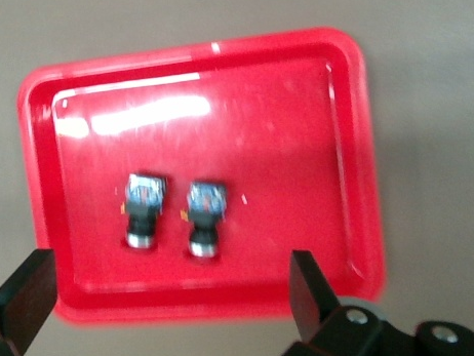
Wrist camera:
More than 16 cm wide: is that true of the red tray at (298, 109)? Yes
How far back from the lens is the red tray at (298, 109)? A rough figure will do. About 39 cm
